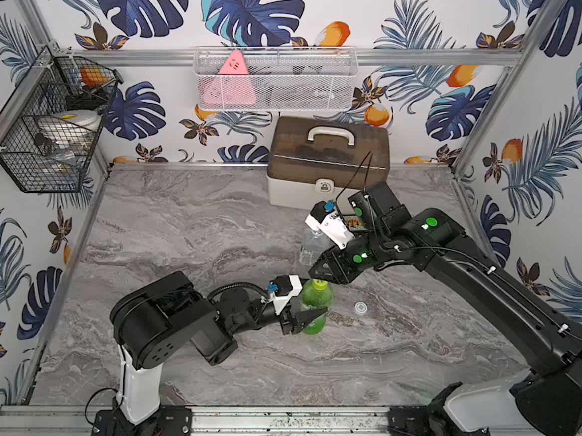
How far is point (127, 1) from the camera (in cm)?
86.2
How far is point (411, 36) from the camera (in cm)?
93.2
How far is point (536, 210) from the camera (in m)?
0.915
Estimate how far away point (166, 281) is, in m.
0.565
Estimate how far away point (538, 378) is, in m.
0.444
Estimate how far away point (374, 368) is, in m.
0.845
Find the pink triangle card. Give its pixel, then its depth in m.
(232, 86), 0.914 m
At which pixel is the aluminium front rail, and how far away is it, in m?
(291, 429), 0.772 m
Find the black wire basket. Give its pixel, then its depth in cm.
(45, 138), 84.1 cm
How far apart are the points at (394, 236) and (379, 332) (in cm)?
44.3
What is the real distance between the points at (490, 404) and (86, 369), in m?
0.794
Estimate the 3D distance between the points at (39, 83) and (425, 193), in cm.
111.0
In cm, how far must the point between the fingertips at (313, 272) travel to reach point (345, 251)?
11.1
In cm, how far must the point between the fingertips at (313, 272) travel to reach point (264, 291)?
11.1
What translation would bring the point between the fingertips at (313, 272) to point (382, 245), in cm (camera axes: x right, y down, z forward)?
7.8, -7.2, -17.9
